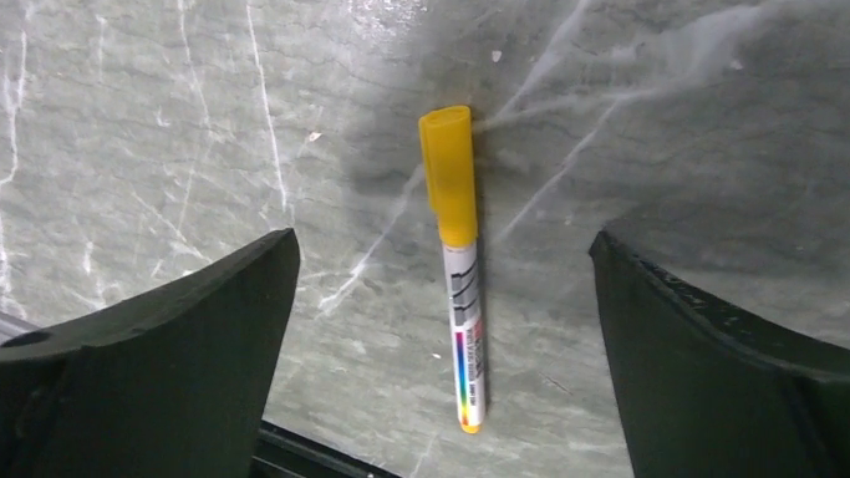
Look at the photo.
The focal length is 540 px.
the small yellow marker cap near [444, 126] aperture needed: 13 millimeters
